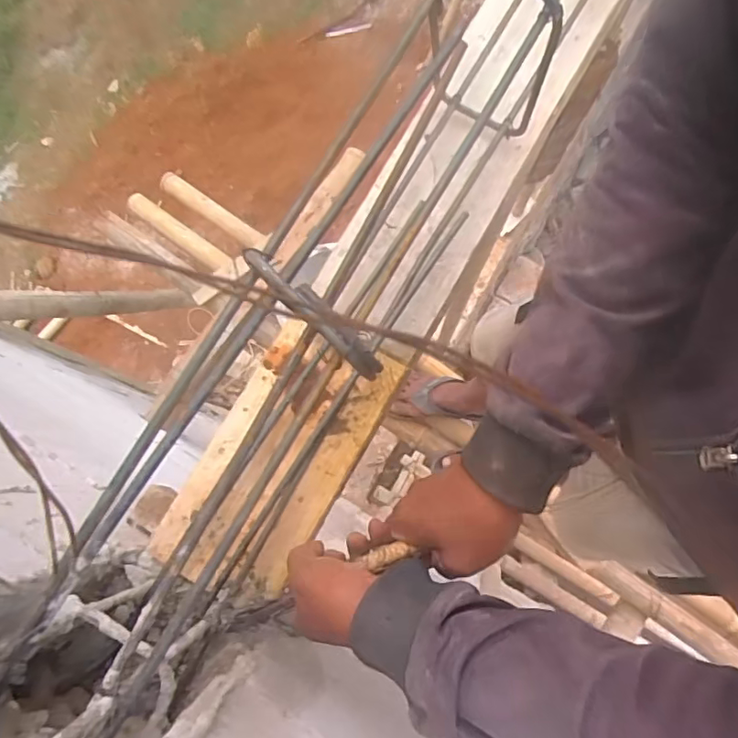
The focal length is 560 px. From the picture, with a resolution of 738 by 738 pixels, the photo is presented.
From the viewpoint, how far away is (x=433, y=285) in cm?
50.1

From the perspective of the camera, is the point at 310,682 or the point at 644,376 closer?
the point at 644,376

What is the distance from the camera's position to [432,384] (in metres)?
1.187

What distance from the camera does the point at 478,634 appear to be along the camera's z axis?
0.982 ft

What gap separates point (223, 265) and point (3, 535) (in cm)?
104.7

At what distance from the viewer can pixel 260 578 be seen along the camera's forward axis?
459 millimetres

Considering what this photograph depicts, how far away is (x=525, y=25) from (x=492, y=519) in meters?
0.479

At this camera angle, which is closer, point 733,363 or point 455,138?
point 733,363

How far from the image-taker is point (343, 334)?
0.297 m

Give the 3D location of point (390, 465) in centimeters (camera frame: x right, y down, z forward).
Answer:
(7.7, 34.4, 199.7)

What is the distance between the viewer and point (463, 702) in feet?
0.947

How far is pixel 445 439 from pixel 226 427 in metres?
0.823

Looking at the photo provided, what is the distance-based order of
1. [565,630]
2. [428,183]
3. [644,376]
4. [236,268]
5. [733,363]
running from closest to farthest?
[733,363] < [565,630] < [644,376] < [428,183] < [236,268]

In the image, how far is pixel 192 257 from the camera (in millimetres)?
1332

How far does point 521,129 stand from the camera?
50.0cm

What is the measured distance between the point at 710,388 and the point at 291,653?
356 millimetres

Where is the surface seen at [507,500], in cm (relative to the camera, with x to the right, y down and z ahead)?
(8.2, 7.8, 33.3)

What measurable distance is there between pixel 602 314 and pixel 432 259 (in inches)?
7.37

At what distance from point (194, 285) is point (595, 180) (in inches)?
44.82

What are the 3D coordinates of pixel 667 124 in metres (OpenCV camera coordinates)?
(0.149, -0.122, 0.281)

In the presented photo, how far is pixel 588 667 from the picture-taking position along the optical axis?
10.93 inches

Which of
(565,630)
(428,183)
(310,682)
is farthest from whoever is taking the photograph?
(428,183)

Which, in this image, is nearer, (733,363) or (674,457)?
(733,363)
